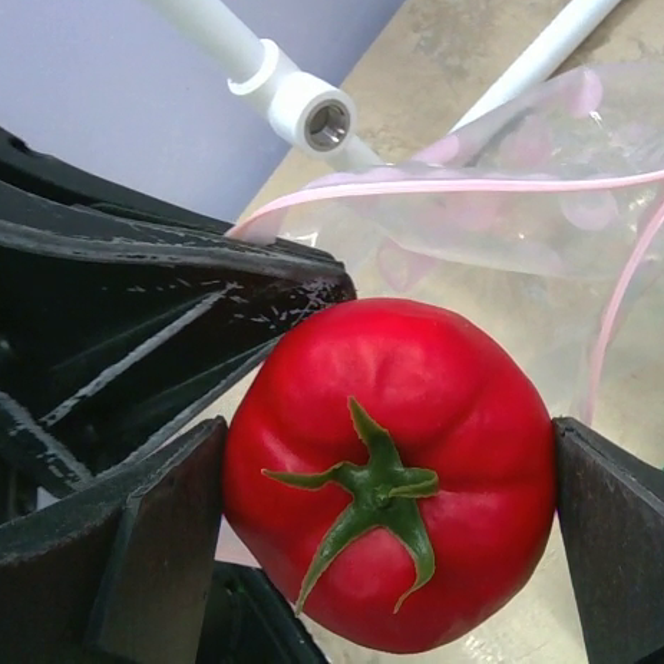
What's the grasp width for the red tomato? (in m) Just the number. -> 0.068
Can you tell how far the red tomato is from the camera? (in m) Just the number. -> 0.119
